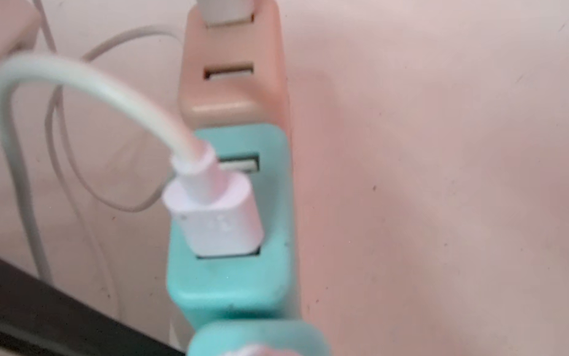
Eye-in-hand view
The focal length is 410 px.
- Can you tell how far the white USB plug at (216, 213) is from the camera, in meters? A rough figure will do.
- approximately 0.08 meters
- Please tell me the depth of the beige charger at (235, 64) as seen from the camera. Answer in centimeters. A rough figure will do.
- approximately 12 centimeters
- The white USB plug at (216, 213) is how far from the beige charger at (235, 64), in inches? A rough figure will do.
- approximately 2 inches
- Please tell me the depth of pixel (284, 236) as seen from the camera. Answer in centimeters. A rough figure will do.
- approximately 9 centimeters
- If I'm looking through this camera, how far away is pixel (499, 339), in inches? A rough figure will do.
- approximately 5 inches
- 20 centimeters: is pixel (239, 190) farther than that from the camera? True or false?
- false
